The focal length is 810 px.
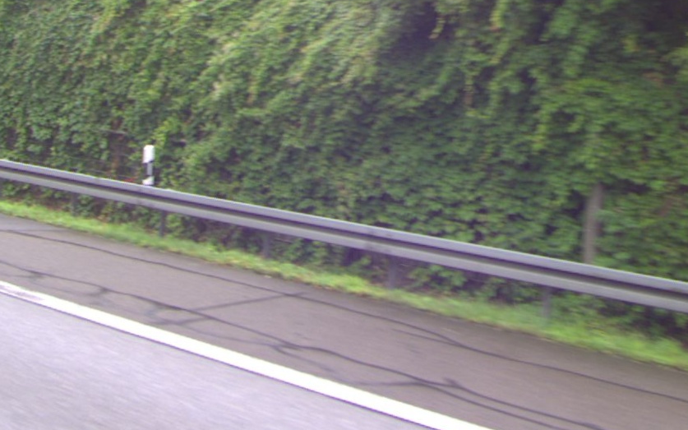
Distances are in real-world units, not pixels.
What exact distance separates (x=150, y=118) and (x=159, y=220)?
182 cm

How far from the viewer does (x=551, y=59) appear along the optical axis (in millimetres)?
9924

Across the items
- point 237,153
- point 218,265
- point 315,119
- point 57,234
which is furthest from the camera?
point 237,153

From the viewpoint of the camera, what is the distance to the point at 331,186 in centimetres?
1255

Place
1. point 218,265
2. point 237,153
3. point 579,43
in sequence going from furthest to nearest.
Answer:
point 237,153, point 218,265, point 579,43

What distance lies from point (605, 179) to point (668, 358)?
286cm

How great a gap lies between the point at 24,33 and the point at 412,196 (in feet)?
30.4

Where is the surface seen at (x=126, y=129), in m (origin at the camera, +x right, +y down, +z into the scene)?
(-4.08, -1.55, 15.21)

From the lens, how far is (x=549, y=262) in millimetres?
8998

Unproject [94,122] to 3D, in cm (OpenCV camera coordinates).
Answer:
(-477, -170, 1541)

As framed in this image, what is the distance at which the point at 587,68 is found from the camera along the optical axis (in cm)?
1004

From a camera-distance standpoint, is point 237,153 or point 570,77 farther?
point 237,153

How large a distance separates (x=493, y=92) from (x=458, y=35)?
1090mm

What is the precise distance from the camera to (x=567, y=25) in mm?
9513

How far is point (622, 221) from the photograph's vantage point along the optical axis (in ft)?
33.2

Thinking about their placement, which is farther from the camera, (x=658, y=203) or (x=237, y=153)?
(x=237, y=153)

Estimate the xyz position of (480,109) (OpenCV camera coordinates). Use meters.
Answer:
(1.87, -1.39, 11.08)

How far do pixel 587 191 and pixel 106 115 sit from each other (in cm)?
928

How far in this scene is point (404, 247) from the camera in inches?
392

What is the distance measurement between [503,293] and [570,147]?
242 cm

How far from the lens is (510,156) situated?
35.4 ft

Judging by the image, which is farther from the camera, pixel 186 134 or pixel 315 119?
pixel 186 134

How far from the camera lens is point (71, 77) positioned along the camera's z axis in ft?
51.7
